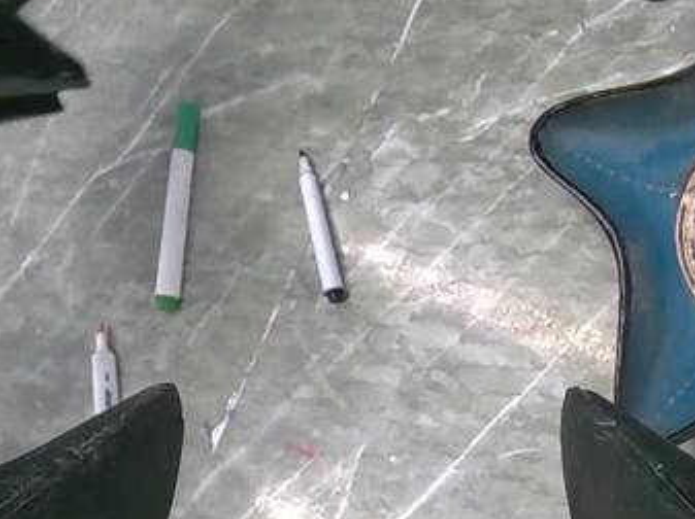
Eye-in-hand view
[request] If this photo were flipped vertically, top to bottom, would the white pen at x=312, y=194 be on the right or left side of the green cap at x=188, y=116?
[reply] right
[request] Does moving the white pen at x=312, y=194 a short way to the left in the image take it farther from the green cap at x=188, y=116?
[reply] no
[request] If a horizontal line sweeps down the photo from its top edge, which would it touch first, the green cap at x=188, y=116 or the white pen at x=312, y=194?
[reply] the green cap
